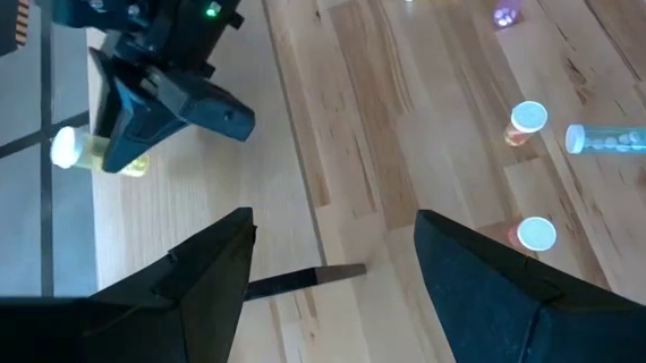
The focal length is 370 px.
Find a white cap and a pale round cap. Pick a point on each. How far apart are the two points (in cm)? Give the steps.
White cap: pixel (536, 229), depth ≈ 28.9 cm
Pale round cap: pixel (528, 118), depth ≈ 31.0 cm
Difference across the image ≈ 9.1 cm
Depth difference = 31.0 - 28.9 = 2.1 cm
Distance = √(difference across the image² + depth difference²) = √(9.1² + 2.1²) = 9.3 cm
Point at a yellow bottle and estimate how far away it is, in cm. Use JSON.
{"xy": [77, 148], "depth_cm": 25.6}
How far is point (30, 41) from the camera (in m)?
2.089
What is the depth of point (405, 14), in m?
0.435
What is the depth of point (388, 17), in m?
0.441
